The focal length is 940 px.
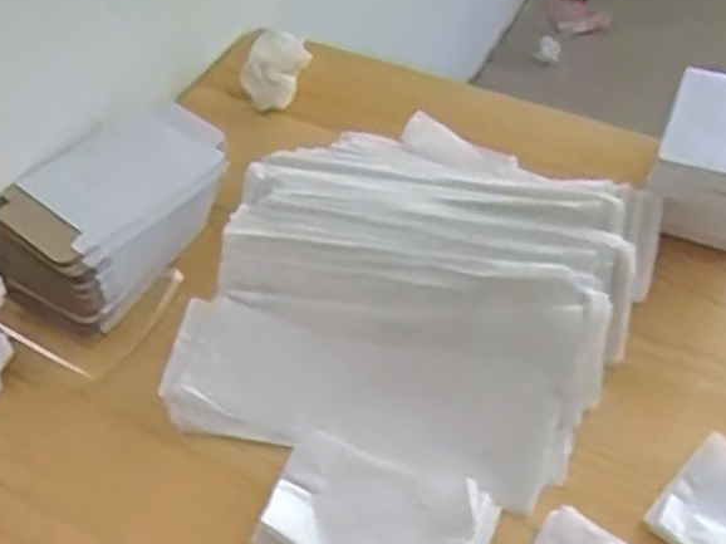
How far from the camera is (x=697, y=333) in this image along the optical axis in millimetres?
691

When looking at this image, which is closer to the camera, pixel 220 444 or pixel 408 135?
pixel 220 444

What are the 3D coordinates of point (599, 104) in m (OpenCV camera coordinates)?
(0.391, -0.276, 1.583)

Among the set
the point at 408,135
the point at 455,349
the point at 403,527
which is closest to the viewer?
the point at 403,527

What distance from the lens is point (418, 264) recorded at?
25.60 inches

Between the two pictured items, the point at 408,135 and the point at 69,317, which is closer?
the point at 69,317

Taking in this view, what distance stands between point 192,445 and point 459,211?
9.81 inches

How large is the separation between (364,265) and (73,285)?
0.21 m

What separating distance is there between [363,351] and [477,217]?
12.9cm

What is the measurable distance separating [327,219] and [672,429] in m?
0.28

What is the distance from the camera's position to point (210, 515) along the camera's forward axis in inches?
22.58

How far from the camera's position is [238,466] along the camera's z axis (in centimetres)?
59.8

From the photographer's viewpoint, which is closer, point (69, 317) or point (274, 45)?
point (69, 317)

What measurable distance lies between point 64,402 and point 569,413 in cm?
33.3

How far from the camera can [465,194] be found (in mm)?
696

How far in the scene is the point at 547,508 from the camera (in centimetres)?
58.3

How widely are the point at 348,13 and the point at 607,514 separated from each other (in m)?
0.97

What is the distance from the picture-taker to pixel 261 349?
0.63 m

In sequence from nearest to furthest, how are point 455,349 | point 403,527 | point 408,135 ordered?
point 403,527 < point 455,349 < point 408,135

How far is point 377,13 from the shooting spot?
1.43m

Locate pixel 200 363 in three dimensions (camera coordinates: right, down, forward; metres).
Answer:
(-0.109, 0.061, 0.624)

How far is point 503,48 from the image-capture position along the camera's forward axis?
1.66 metres

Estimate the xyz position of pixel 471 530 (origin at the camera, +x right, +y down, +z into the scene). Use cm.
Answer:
(6.4, 15.3, 55.9)
